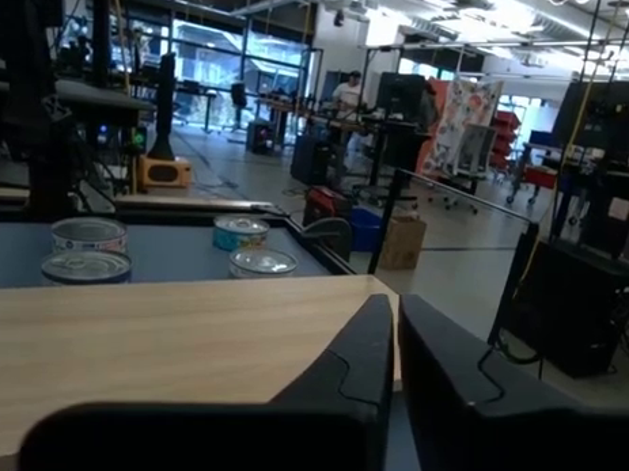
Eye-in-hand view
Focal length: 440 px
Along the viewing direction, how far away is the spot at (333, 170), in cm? Approximately 462.4cm
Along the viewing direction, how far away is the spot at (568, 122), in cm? Approximately 268.6cm
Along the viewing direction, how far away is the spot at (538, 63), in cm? Approximately 469.3cm
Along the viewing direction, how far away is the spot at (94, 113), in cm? Approximately 114.2cm
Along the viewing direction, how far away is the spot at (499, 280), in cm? Approximately 307.6cm
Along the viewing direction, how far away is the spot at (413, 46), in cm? Approximately 475.5cm
